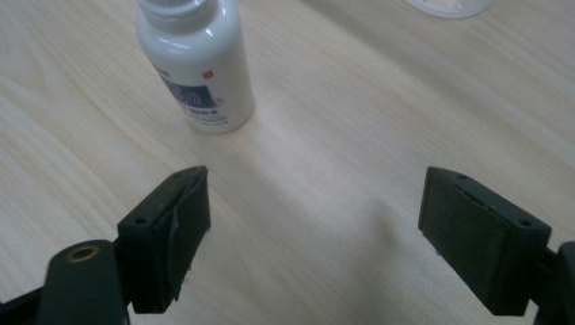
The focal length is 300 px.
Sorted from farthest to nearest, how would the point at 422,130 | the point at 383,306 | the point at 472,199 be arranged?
1. the point at 422,130
2. the point at 383,306
3. the point at 472,199

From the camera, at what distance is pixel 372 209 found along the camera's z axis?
12.0 cm

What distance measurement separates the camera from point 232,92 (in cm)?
10.4

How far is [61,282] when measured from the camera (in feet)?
0.164

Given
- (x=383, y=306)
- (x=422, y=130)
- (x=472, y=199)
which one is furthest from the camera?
(x=422, y=130)

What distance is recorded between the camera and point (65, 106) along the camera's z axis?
0.134 meters

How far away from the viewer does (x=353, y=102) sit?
0.136 meters

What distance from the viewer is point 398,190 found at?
12.3 centimetres

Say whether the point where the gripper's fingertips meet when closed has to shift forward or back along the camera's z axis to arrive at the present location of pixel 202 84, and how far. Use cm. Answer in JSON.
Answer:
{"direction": "back", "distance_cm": 2.1}

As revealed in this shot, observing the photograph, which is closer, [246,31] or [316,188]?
[316,188]

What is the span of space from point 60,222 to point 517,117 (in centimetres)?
20.2

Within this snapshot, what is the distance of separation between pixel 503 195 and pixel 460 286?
0.142ft

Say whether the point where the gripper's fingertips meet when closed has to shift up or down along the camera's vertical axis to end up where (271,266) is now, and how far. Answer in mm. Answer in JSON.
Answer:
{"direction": "down", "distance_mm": 33}

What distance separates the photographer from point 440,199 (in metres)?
0.083

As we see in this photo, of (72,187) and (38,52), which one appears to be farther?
(38,52)

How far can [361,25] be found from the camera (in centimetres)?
14.9

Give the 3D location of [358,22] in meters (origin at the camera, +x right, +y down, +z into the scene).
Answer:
(0.037, -0.072, 0.150)

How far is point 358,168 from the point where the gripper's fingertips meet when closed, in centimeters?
2.6

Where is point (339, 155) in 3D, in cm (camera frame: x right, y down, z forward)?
(2.3, -0.3, 12.7)

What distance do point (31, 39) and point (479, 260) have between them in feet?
0.679

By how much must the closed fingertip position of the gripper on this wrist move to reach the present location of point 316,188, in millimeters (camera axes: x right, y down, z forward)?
(3, 4, 10)

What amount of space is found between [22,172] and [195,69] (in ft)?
0.325

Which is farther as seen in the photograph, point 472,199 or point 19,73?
point 19,73

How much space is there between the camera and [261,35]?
0.482ft

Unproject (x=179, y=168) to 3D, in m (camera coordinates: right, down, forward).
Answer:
(-0.045, 0.003, 0.125)

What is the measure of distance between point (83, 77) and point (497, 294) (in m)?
0.175

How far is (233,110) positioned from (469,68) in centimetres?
11.6
